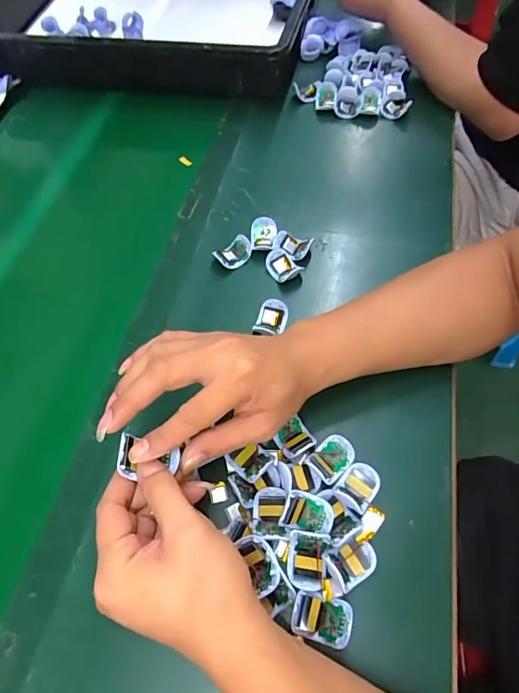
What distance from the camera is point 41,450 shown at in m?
0.868

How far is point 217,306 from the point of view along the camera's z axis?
19.45 inches

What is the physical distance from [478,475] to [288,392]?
0.339 m

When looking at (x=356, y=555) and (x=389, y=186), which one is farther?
(x=389, y=186)

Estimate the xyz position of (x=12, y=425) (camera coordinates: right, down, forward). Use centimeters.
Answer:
(-48.8, 15.6, 84.6)

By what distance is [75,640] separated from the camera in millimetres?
318

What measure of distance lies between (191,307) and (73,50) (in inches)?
19.38

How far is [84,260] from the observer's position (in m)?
0.866

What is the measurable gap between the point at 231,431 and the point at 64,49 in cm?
69.3

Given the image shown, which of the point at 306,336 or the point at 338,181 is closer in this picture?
the point at 306,336

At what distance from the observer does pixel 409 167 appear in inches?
22.42

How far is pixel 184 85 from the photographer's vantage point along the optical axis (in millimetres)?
689

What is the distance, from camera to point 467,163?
760 millimetres

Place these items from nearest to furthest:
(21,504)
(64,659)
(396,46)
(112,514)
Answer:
(112,514)
(64,659)
(396,46)
(21,504)

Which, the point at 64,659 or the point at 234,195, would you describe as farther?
the point at 234,195

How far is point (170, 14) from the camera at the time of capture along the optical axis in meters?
0.894

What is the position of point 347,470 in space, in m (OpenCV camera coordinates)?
(0.076, 0.106, 0.369)

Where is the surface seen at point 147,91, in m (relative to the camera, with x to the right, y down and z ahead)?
(-0.189, -0.428, 0.721)

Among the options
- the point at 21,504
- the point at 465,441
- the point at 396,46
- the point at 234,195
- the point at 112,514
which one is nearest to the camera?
the point at 112,514

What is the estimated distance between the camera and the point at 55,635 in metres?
0.320

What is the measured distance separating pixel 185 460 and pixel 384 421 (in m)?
0.199

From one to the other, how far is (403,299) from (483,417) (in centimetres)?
98.4

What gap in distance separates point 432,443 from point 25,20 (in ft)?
3.712
